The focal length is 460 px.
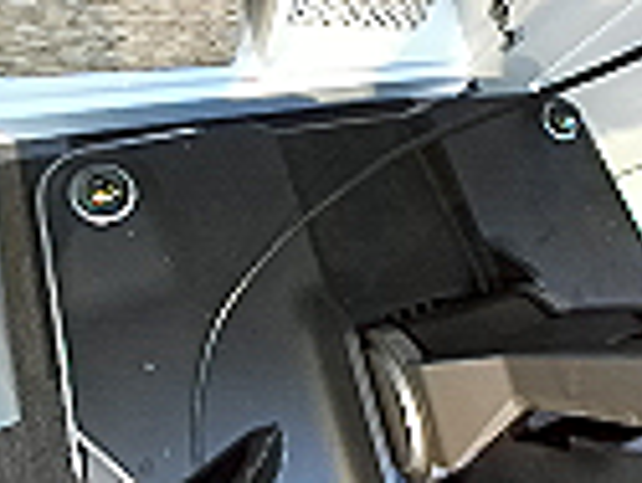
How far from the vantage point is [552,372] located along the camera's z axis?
0.733 ft

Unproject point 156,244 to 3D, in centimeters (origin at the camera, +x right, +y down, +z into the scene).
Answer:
(-14.4, 0.2, 41.1)

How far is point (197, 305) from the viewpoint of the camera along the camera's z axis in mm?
401

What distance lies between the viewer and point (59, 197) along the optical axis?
404mm

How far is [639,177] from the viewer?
638mm

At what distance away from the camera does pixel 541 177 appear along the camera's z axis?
0.55 meters

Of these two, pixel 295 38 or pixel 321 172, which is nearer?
pixel 321 172

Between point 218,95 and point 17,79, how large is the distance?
24.5 cm

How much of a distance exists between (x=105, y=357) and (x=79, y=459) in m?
0.08

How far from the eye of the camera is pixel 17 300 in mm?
619

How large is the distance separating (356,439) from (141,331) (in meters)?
0.20

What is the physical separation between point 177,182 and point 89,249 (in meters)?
0.10

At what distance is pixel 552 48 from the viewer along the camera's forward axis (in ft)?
2.26

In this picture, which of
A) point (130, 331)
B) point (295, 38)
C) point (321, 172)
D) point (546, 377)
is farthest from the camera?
point (295, 38)

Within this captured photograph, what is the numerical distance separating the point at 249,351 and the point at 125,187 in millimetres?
180

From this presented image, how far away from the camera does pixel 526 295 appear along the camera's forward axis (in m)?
0.40

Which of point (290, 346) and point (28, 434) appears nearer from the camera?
point (290, 346)

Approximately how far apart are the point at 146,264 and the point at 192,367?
0.10 metres

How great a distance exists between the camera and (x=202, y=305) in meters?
0.40

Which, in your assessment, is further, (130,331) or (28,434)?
(28,434)

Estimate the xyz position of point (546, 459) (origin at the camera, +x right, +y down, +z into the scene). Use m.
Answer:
(0.124, 0.120, 0.244)

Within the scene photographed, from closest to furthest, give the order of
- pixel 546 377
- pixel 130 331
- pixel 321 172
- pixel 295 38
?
pixel 546 377 → pixel 130 331 → pixel 321 172 → pixel 295 38

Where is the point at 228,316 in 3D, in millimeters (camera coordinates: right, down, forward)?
(-80, 65, 403)
